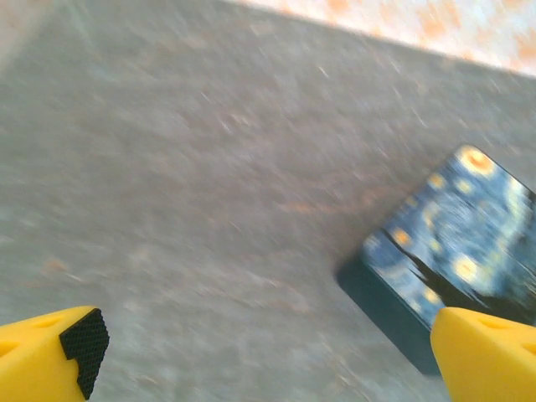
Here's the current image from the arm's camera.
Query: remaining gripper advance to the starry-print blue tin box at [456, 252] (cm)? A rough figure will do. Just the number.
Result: 15
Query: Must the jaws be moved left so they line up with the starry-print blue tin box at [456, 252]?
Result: nope
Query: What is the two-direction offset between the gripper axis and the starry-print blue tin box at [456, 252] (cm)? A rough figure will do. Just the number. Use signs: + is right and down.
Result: [15, 8]
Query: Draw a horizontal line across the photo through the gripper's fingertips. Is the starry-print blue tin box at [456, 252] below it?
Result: nope
